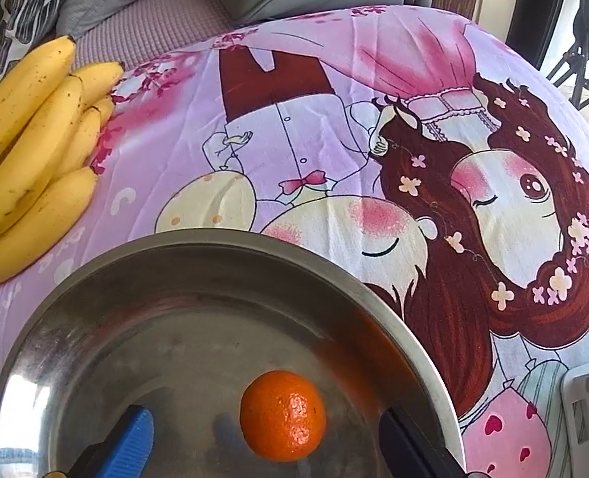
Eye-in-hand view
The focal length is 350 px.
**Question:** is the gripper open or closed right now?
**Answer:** it's open

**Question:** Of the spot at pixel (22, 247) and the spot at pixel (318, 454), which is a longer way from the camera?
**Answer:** The spot at pixel (22, 247)

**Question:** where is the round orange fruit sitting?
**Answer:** the orange fruit is in the shiny metal bowl.

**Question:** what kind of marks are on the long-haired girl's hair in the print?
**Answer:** little pink and white flowers

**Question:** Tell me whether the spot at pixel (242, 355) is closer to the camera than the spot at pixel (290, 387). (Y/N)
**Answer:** N

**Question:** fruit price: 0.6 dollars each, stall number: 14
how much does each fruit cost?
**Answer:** 0.6 dollars

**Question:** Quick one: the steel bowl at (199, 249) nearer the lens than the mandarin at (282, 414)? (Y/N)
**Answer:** N

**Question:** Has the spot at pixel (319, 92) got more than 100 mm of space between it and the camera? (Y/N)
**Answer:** Y

